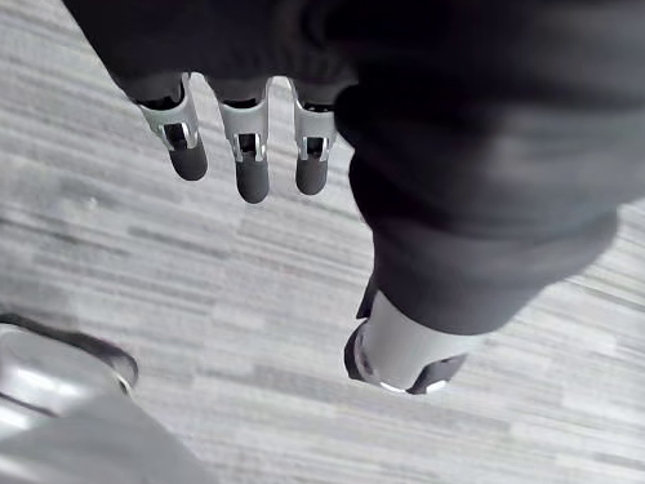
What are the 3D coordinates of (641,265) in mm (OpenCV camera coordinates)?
(624, 46, 805)

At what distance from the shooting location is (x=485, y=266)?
0.242 ft

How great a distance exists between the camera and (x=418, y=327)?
0.094m

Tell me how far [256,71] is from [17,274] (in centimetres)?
52.1

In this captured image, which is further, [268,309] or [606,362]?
[606,362]

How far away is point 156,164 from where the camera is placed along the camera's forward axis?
52.2 centimetres

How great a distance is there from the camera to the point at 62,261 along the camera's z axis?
18.68 inches

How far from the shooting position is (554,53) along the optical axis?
0.050m

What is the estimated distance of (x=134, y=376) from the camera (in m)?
0.475

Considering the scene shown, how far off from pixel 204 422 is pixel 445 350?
0.483 m

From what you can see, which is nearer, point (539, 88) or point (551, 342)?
point (539, 88)

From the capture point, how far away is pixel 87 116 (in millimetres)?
500

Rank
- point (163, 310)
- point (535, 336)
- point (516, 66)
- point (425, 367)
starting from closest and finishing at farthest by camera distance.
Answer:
point (516, 66), point (425, 367), point (163, 310), point (535, 336)

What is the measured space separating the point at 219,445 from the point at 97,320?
0.227 m

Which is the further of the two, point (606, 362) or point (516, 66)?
point (606, 362)

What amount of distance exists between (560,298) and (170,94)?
785 millimetres

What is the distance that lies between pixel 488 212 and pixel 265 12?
52mm

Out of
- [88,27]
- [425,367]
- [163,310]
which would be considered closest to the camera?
[88,27]

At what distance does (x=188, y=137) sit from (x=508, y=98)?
12.1 cm

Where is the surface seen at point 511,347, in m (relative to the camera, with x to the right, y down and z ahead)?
(0.320, 0.180, 0.683)

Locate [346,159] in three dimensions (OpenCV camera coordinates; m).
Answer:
(0.037, -0.129, 0.615)

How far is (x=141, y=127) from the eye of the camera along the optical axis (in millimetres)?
520

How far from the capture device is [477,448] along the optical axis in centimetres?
64.2
